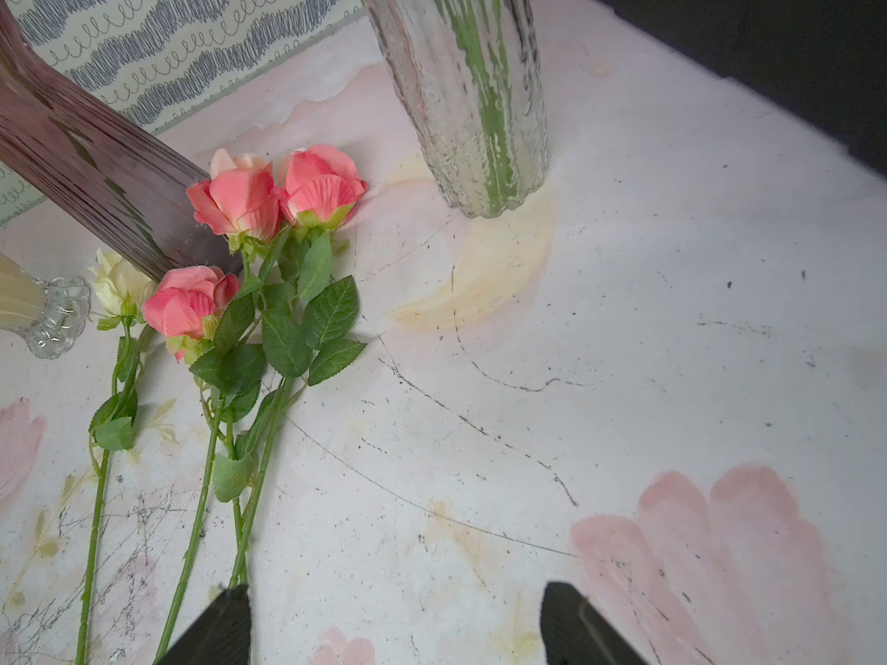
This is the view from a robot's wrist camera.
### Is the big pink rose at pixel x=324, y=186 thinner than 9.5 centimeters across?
Yes

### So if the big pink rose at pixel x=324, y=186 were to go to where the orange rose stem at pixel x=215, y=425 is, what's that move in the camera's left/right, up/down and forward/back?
Left: 8.4 centimeters, down: 17.0 centimeters, forward: 0.1 centimeters

